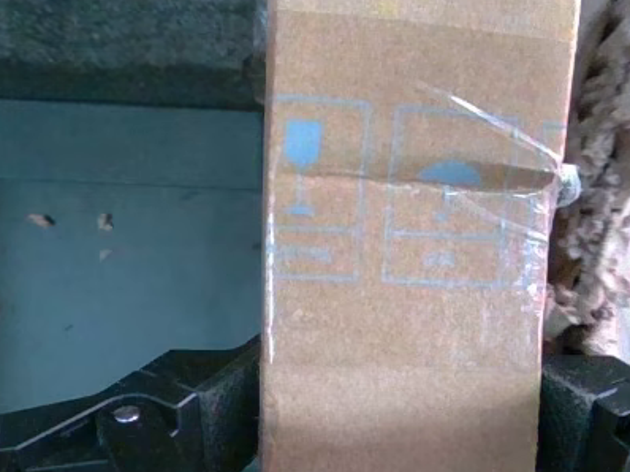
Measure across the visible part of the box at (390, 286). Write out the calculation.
Actual size ≈ 5.1 cm
Edges: (264, 284), (544, 290)
Apparent size = √((544 − 264)² + (290 − 284)²) = 280 px
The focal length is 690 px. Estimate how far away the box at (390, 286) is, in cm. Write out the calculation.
Distance from the camera = focal length × actual size ÷ apparent size = 690 × 5.1 ÷ 280 = 12.6 cm
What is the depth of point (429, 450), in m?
0.128
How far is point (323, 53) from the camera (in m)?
0.116
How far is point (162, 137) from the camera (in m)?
0.369
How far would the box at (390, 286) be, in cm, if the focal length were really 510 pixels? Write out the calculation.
Distance from the camera = focal length × actual size ÷ apparent size = 510 × 5.1 ÷ 280 = 9.3 cm
